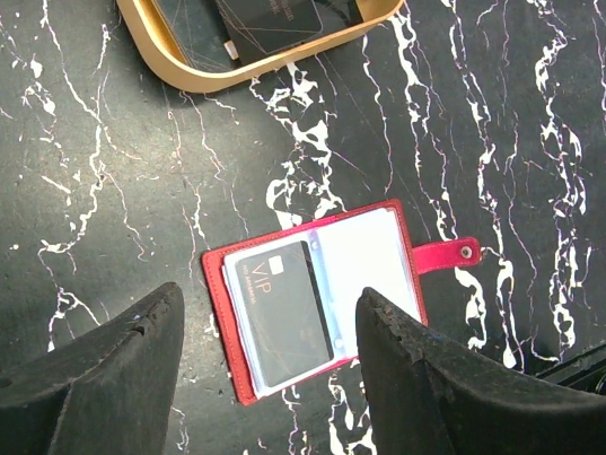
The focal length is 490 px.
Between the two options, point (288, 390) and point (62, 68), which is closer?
point (62, 68)

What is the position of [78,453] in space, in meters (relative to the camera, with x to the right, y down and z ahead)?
(-0.033, 0.033, 0.069)

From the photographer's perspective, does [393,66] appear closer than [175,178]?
No

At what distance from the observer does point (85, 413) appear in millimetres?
71

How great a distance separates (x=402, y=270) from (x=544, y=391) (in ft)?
0.973

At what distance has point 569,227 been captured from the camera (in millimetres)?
470

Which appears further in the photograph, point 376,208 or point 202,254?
point 376,208

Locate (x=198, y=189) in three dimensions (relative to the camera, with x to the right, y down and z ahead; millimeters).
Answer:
(-68, -24, 310)

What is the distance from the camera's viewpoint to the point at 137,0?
256mm

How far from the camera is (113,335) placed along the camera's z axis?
98 mm

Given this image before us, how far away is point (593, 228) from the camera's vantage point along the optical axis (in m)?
0.484

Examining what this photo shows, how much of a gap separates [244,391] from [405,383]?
0.790ft

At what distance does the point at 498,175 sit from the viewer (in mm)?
429

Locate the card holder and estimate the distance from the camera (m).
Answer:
[229, 335], 0.308 m

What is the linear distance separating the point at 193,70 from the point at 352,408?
0.255 m

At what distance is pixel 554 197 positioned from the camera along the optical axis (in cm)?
46.1

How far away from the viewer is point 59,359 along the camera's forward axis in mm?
85

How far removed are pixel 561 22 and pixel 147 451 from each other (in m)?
0.521

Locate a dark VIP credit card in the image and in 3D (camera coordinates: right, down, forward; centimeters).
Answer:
(286, 307), at (-1.2, 5.3, 32.1)
